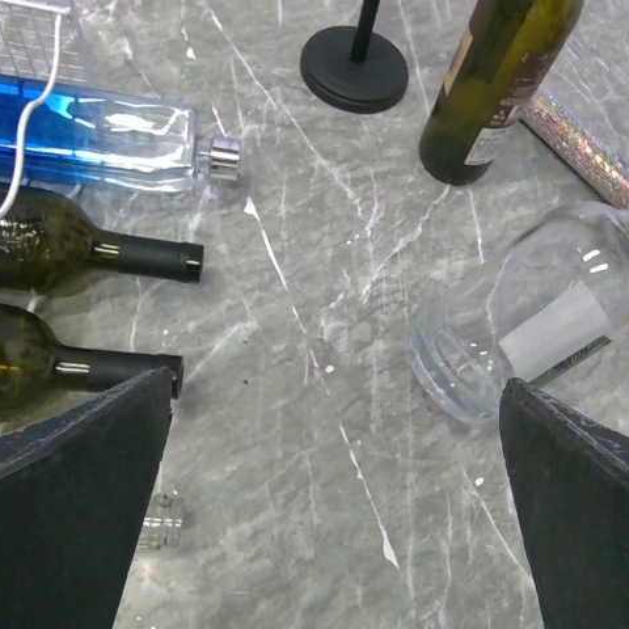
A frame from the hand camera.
Tell me if the labelled bottle at [110, 138] is on the right or left side of the gripper as shown in the photo. left
Along the horizontal axis, is the dark green wine bottle at [13, 366] left of the end effector? yes
With respect to the picture, does the labelled bottle at [110, 138] head down or up to reach the dark green wine bottle at [13, 366]? down
